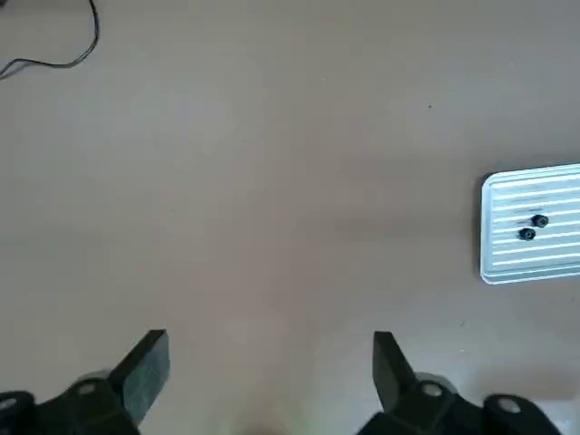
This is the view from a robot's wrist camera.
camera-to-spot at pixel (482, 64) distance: 0.548 metres
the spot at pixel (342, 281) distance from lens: 0.627 metres
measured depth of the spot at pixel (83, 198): 0.583 metres
